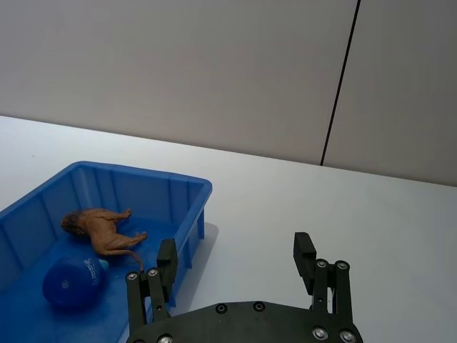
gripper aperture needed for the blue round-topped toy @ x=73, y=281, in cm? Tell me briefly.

In reality, the blue round-topped toy @ x=73, y=281 is 4.7 cm wide.

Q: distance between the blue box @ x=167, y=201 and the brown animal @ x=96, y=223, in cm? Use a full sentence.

The blue box @ x=167, y=201 and the brown animal @ x=96, y=223 sit about 8.1 cm from each other.

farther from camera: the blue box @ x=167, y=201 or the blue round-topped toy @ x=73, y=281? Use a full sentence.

From the camera's viewpoint, the farther of the blue box @ x=167, y=201 and the blue round-topped toy @ x=73, y=281 is the blue box.

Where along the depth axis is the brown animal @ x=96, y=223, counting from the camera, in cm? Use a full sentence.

The brown animal @ x=96, y=223 lies at roughly 30.7 cm from the camera.

